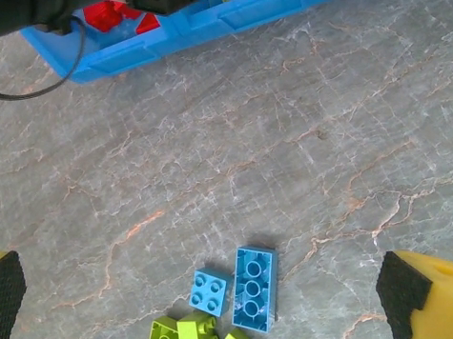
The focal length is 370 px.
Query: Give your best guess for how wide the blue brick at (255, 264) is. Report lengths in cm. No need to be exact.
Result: Something like 4 centimetres.
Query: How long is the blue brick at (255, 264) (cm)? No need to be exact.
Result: That's around 7 centimetres.
